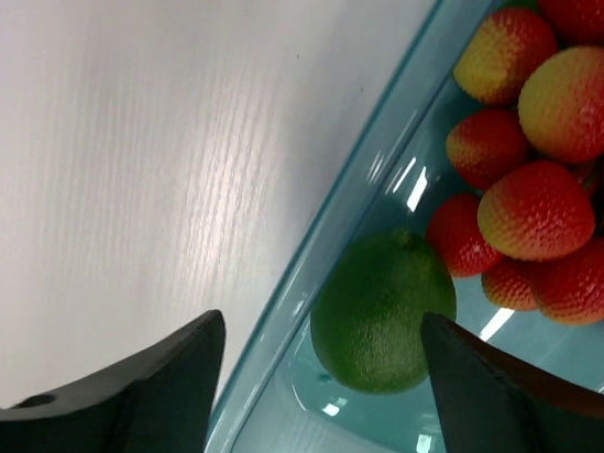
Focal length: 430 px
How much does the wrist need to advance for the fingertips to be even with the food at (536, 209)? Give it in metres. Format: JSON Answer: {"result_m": 0.032}
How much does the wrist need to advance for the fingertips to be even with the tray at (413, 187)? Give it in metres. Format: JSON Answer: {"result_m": 0.094}
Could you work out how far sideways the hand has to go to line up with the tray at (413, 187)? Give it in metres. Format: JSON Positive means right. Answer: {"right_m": 0.043}
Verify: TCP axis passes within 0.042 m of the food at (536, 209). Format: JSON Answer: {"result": false}
